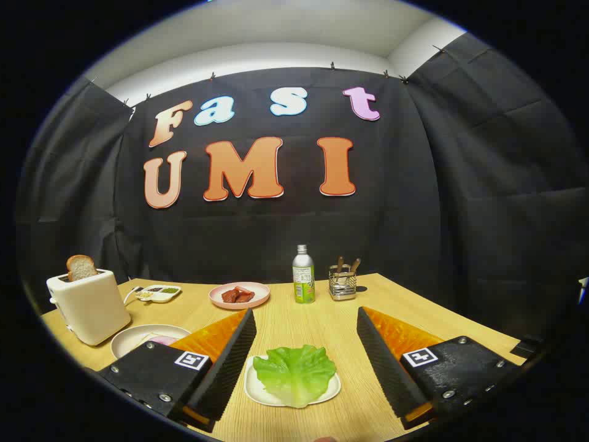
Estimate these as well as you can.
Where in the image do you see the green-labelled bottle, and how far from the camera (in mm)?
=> column 304, row 275, 550 mm
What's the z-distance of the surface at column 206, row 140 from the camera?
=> about 869 mm
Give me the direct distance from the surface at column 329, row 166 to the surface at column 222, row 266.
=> about 711 mm
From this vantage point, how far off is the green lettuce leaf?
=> about 177 mm
